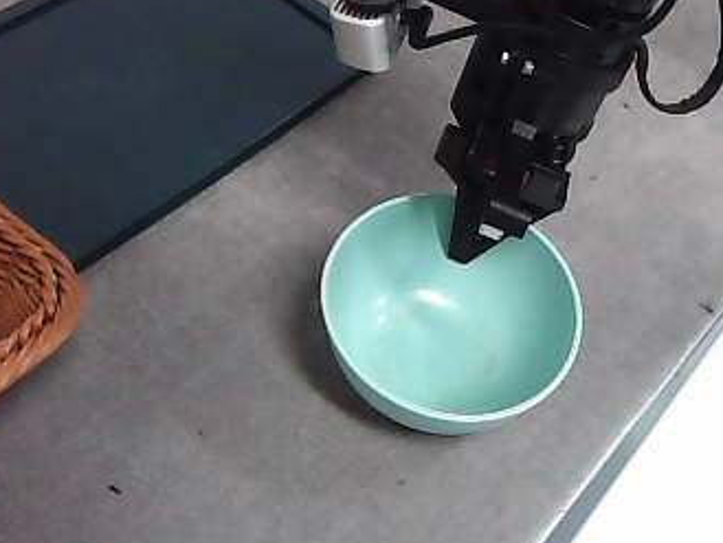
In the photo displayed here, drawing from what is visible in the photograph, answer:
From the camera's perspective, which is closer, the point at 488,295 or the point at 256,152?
the point at 488,295

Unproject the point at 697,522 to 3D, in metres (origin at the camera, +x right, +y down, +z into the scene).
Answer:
(0.158, 0.118, 0.451)

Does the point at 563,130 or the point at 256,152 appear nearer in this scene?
the point at 563,130

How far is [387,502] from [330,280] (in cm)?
10.6

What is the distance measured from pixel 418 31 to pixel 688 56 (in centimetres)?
32.2

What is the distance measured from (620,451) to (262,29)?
334mm

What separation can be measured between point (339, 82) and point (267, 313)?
0.174 metres

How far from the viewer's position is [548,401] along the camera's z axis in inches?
19.12

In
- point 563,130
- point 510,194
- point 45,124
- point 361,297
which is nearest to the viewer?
point 563,130

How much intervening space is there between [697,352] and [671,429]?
6.0cm

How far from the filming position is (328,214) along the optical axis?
54.5cm

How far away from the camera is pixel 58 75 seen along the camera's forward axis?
1.903 ft

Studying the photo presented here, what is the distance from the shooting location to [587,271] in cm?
54.2

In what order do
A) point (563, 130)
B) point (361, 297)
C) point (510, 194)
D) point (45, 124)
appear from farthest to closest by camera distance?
1. point (45, 124)
2. point (361, 297)
3. point (510, 194)
4. point (563, 130)

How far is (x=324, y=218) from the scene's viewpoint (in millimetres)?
543

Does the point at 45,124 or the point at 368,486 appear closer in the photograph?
the point at 368,486

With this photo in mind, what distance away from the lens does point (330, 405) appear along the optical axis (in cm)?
47.1

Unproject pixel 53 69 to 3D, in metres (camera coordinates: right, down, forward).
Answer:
(-0.167, -0.110, 0.582)

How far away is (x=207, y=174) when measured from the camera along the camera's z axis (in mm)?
548

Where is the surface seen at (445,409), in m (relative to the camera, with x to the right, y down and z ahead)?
(0.040, 0.066, 0.473)

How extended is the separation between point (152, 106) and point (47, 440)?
0.209 meters

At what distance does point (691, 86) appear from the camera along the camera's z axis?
2.143 ft

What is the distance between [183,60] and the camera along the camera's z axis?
1.970ft
